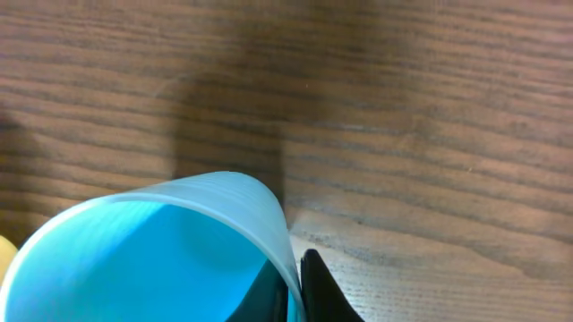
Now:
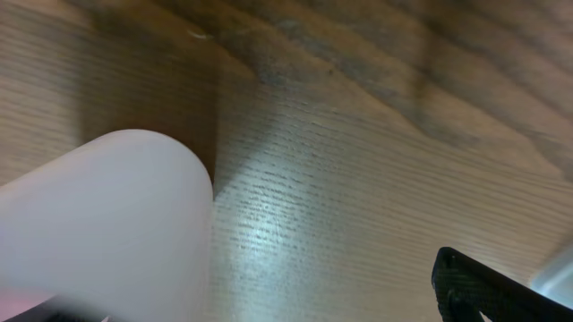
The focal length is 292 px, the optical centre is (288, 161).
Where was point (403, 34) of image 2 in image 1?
[320, 197]
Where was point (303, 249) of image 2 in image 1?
out of view
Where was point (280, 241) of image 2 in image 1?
out of view
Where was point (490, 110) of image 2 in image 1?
[418, 233]
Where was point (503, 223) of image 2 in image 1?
out of view
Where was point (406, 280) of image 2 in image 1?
out of view
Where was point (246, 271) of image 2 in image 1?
out of view
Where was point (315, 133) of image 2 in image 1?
hidden
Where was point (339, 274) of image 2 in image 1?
out of view
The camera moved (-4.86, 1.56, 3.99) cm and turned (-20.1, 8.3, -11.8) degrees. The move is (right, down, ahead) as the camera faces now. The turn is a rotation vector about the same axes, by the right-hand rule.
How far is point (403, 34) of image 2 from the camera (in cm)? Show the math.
Match in image 1: (320, 197)
Lens distortion: small
Corrected for the turn = (320, 197) rotated by (20.1, -8.3, 11.8) degrees = (280, 95)
Disparity in x = 280 - 403 = -123 px
Pixels from centre = 280 - 288 = -8 px
Depth = (focal length * move right - pixels from centre * move ahead) / disparity = (292 * (-4.86) - (-8) * 3.99) / (-123) = (-1419.12 - (-31.92)) / (-123) = -1387.2 / (-123) = 11.3 cm
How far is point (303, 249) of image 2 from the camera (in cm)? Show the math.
Match in image 1: out of view, so can't triangulate
Estimated depth ~ 16.3 cm
